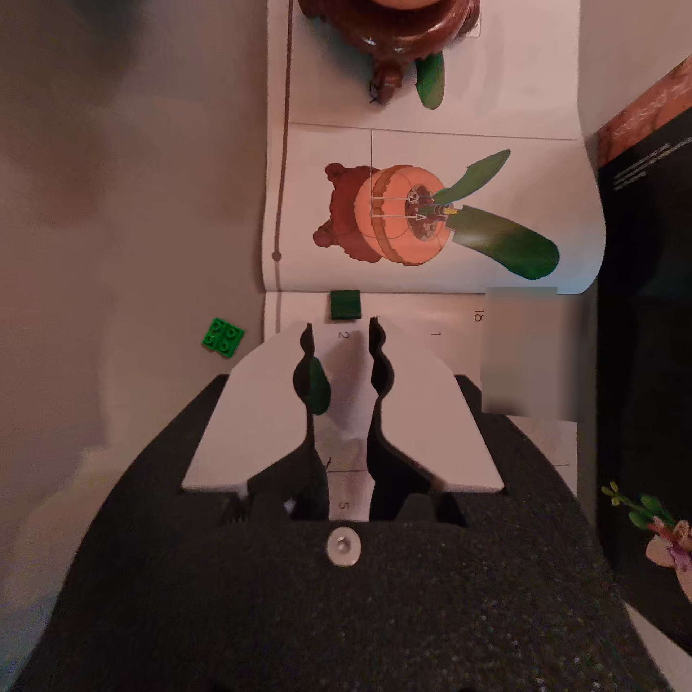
The 3D distance between pixel x=42, y=535 and the counter @ x=131, y=224 comes to 16.6 cm.
The 3D distance between the bright green plate @ x=223, y=338 and the dark green tile @ x=345, y=305 comes to 6.7 cm.
The 3D distance between pixel x=180, y=103 and pixel x=217, y=276 comes to 9.5 cm.
The 3D distance between pixel x=268, y=486 and the open instruction booklet @ x=430, y=224 comes to 14.1 cm.
The 3D distance between pixel x=303, y=78 and pixel x=52, y=142 comes to 13.7 cm.
The z-distance from the camera to the bright green plate @ x=223, y=338 is 15.4 cm.
